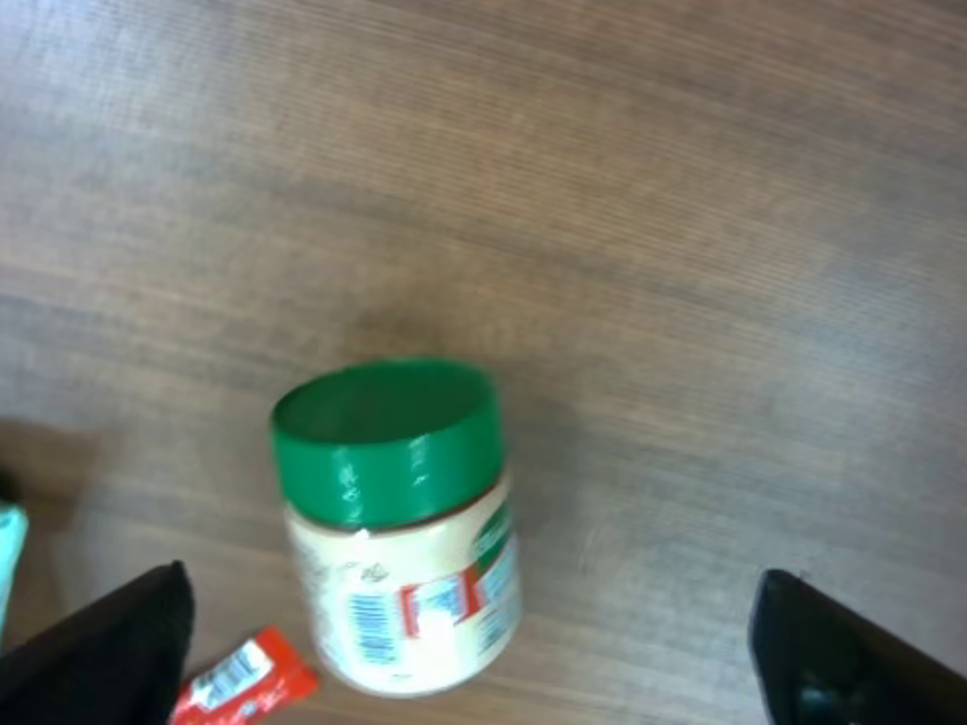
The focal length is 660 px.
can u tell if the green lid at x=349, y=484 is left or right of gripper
left
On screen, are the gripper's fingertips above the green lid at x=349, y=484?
no
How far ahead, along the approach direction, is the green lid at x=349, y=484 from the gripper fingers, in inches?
around 2.5 in
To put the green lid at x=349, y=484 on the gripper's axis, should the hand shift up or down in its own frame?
down
